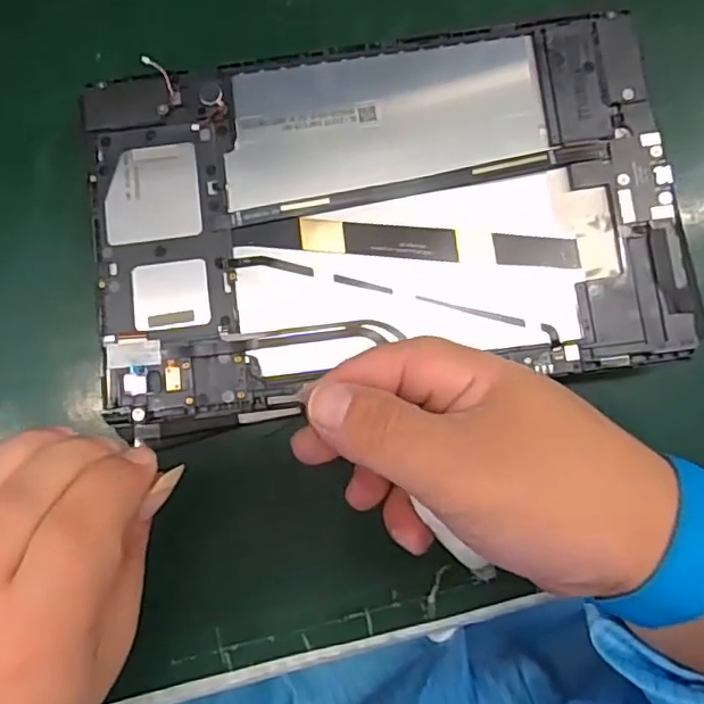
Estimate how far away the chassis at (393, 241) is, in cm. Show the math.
Edge pixels: (97, 268), (673, 171)
Real size ≈ 24.5 cm
Apparent size = sqrt((673 - 97)^2 + (268 - 171)^2) = 584 px
Focal length ≈ 630 px
Depth = focal length * real size / apparent size = 630 * 24.5 / 584 = 26.4 cm
